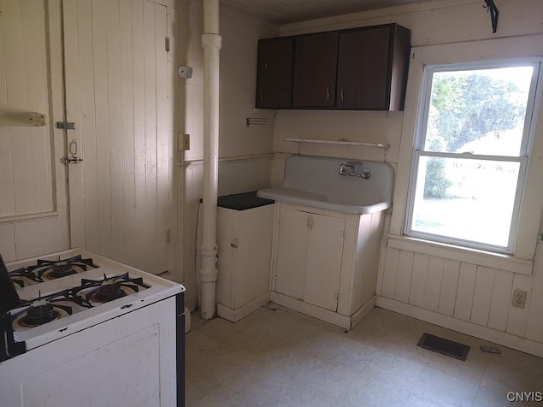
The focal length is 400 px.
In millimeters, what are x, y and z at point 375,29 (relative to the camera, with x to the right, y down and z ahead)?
(711, -1186, 2696)

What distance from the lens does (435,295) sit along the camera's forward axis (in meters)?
2.95

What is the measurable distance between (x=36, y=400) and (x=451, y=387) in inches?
82.2

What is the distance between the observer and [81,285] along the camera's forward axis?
4.88 feet

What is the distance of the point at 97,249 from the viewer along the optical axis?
2.35 metres

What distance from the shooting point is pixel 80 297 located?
1.36 metres

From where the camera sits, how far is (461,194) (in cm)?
283

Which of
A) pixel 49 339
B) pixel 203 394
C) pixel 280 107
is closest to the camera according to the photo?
pixel 49 339

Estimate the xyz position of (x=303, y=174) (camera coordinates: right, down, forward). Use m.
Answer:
(0.28, -0.25, 3.42)

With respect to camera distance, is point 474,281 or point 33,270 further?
point 474,281

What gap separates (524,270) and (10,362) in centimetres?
279

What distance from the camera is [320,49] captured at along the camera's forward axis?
9.68 ft

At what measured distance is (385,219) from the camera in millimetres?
3106

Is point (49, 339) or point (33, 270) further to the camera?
point (33, 270)

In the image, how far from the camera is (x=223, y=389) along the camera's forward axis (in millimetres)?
2148

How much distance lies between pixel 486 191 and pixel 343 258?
1082mm

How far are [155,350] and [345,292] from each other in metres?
1.73

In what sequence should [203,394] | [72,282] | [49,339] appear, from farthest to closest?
1. [203,394]
2. [72,282]
3. [49,339]

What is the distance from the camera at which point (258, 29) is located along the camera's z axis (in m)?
3.25

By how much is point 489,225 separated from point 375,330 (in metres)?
1.08

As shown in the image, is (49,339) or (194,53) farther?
(194,53)

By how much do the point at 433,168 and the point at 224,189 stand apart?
1.61m

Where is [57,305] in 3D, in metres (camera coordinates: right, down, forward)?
(-0.70, 0.33, 1.30)
